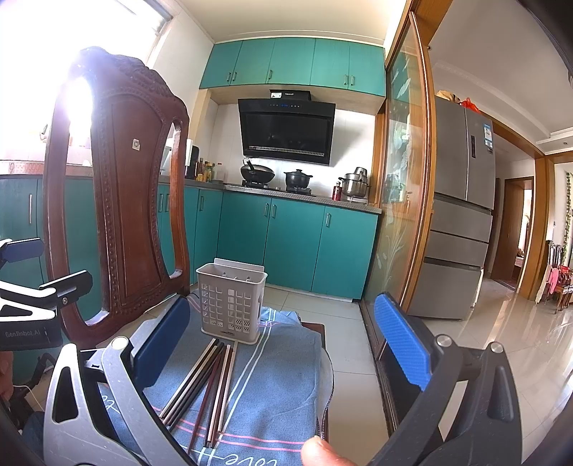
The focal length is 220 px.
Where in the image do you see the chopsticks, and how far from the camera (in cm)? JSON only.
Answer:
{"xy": [209, 385], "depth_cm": 29.7}

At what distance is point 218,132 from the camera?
7.427 feet

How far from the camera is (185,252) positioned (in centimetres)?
57.6

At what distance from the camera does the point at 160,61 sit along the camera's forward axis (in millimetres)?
1183

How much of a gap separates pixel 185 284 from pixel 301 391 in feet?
1.37

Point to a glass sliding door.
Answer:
[401, 197]

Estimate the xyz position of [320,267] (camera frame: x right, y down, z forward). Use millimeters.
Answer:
(289, 275, 1733)

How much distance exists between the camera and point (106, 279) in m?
0.30

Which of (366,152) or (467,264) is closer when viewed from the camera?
(467,264)

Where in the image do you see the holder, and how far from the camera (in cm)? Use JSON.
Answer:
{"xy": [231, 299], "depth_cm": 43.5}

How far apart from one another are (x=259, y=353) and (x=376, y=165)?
6.728ft

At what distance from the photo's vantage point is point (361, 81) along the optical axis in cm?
153.8

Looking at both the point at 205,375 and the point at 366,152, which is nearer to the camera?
the point at 205,375

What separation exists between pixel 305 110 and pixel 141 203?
69.48 inches

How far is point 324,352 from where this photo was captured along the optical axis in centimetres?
43.6

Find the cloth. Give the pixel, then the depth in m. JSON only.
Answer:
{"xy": [279, 387], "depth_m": 0.320}

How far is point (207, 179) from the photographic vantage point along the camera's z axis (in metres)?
2.19

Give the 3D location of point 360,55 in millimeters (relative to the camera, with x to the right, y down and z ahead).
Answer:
(717, -1672, 1492)

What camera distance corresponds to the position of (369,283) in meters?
1.60

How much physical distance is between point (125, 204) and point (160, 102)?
0.897ft

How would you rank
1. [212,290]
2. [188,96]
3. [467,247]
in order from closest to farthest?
[212,290] → [467,247] → [188,96]
